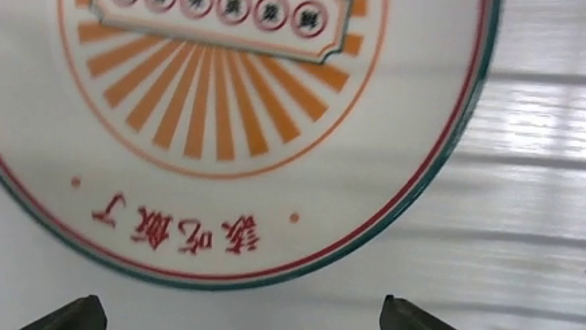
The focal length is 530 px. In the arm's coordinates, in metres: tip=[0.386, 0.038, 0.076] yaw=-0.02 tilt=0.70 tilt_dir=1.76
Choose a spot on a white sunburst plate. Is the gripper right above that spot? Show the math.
White sunburst plate: pixel (211, 85)
Going straight down, the gripper lands at: (272, 262)
Gap right in the picture ~ -0.021 m
Gap up in the picture ~ 0.069 m
Picture right, in the arm's axes = (cos(yaw), sin(yaw)) = (cos(-0.02), sin(-0.02)) = (1.000, -0.020)
Picture up, in the arm's axes = (-sin(yaw), cos(yaw)) = (0.020, 1.000)
Move = gap right * picture right + gap up * picture up = -0.021 * (1.000, -0.020) + 0.069 * (0.020, 1.000) = (-0.020, 0.069) m
New position = tip + move = (0.386, 0.038) + (-0.020, 0.069) = (0.366, 0.107) m
Distance to move = sqrt((-0.020)**2 + 0.069**2) = 0.072 m
Lined up (within 0.02 m)? 0.072 >= 0.02, so no
